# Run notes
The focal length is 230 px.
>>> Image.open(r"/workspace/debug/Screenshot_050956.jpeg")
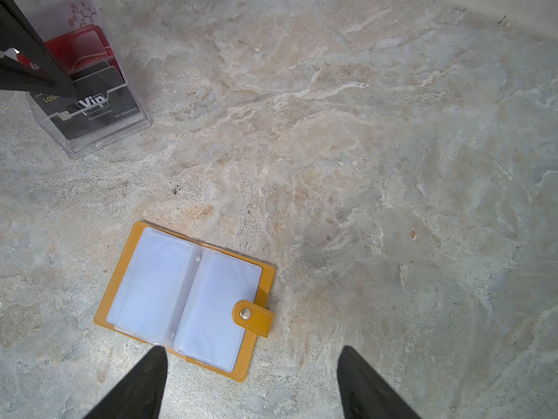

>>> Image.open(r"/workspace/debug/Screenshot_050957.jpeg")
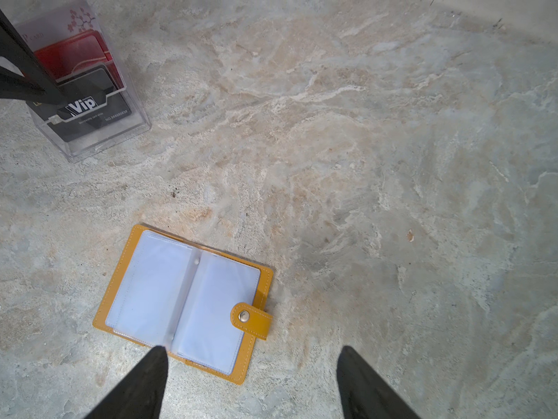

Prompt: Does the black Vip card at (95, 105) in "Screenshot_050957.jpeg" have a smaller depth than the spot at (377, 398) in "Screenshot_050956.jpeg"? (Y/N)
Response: N

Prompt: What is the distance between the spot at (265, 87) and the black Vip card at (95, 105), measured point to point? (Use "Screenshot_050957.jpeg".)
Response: 203 millimeters

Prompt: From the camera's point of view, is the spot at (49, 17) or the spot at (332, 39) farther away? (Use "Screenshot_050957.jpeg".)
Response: the spot at (332, 39)

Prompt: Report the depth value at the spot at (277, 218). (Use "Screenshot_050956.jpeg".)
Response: 260 millimeters

